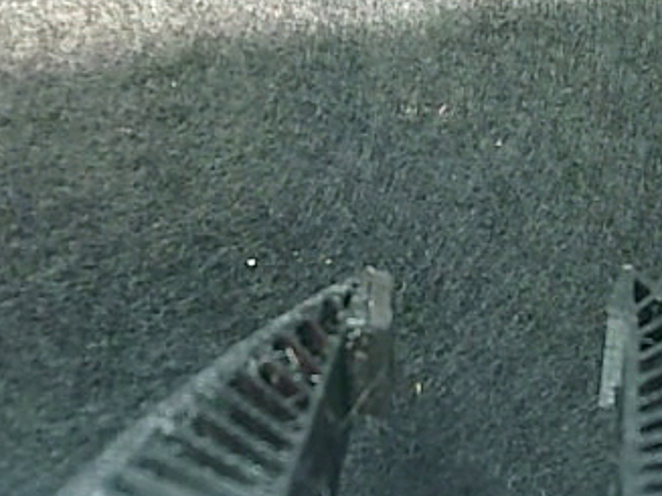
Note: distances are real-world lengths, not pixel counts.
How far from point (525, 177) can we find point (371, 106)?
31 millimetres

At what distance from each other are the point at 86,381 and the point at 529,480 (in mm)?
77

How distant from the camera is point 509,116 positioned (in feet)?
0.55

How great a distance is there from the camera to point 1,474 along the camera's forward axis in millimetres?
157

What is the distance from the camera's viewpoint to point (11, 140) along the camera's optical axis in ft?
0.52

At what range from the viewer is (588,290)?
0.17 m

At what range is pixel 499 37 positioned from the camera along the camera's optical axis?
0.550 ft

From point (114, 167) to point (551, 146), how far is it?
3.07 inches

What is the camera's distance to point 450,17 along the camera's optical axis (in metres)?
0.17

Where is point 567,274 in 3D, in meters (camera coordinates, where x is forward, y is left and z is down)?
(0.166, -0.043, 0.005)

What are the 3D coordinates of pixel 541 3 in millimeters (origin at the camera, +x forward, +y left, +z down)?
(169, -40, -46)

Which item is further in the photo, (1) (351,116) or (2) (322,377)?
(1) (351,116)

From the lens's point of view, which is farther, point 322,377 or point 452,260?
point 452,260

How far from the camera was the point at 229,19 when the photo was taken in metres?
0.16

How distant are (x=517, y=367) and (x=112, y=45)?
91 millimetres

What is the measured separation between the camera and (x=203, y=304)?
0.16m

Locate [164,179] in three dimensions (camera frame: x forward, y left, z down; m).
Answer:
(0.161, 0.028, -0.012)

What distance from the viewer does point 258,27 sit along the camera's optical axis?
16.4 cm

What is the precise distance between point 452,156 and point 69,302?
0.07 meters
